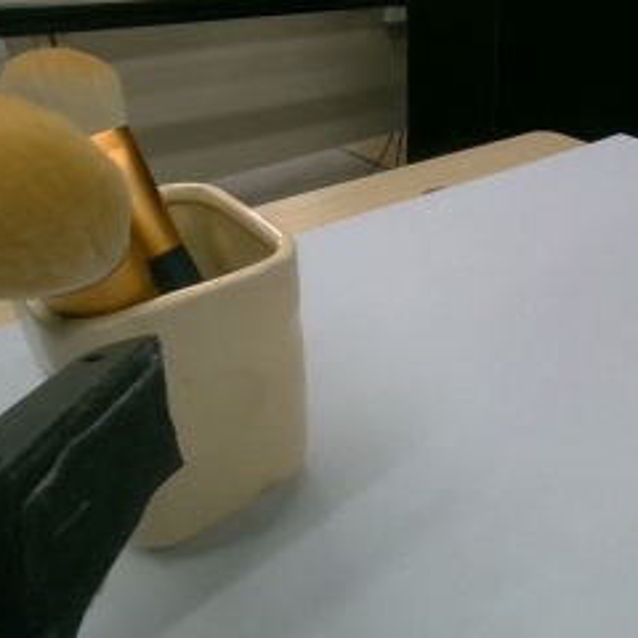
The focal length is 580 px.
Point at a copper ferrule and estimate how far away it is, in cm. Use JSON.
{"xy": [155, 235], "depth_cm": 20.7}
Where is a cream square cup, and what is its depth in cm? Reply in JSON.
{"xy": [227, 325], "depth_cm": 17.9}
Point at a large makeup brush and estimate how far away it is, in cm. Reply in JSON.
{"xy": [62, 78], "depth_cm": 18.7}
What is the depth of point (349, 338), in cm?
32.9
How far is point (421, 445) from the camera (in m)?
0.265
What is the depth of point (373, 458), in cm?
25.9
